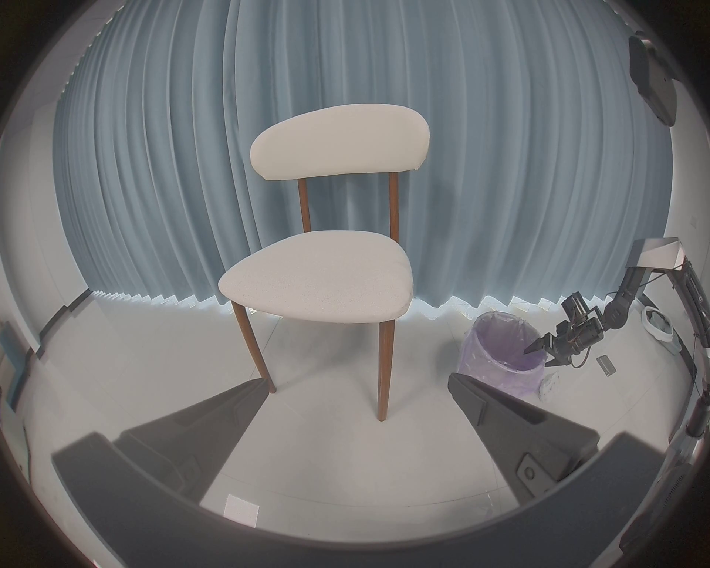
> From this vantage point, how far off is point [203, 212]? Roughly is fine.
That's 69 centimetres.
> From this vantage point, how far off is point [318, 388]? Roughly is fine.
That's 61 centimetres.
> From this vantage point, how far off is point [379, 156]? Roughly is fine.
That's 41 centimetres.
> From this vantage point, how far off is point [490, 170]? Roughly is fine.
That's 56 centimetres.
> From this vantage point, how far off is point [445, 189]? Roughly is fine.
That's 60 centimetres.
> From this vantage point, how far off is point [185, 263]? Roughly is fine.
That's 82 centimetres.
